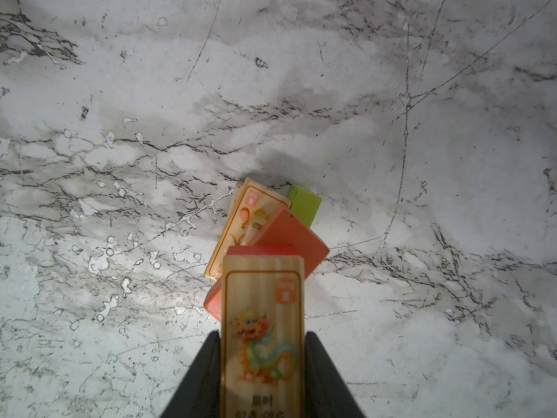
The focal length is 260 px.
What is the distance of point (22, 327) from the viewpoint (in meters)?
0.174

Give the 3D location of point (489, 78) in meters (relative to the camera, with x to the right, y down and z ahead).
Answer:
(0.138, -0.081, 0.173)

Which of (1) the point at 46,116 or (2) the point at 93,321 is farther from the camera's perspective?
(2) the point at 93,321

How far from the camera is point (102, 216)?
6.54 inches

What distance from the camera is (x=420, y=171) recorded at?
18.0cm

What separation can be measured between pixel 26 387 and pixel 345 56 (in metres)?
0.315

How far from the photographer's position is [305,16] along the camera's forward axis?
0.156 metres

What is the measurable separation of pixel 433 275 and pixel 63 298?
0.873 feet

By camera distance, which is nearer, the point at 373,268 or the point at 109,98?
the point at 109,98

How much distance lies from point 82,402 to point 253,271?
213 mm

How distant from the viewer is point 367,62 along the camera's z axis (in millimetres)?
164

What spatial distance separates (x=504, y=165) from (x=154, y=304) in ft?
0.860

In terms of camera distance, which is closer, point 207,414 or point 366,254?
point 207,414

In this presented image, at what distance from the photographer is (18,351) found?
0.582ft

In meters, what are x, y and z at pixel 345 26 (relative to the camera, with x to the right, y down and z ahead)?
(0.041, -0.107, 0.159)

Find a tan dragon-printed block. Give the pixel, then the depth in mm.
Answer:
(263, 298), 81 mm

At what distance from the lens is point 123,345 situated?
0.183 metres

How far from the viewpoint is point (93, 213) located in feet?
0.542
